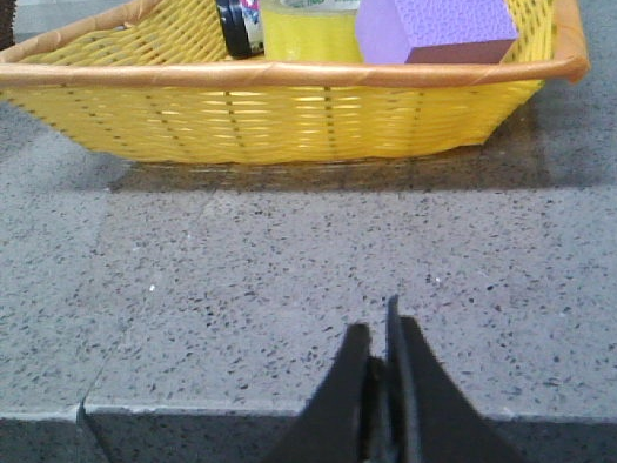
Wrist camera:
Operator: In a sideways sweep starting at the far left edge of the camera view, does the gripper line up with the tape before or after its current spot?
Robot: Before
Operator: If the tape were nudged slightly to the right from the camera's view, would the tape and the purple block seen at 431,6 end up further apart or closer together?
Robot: Closer together
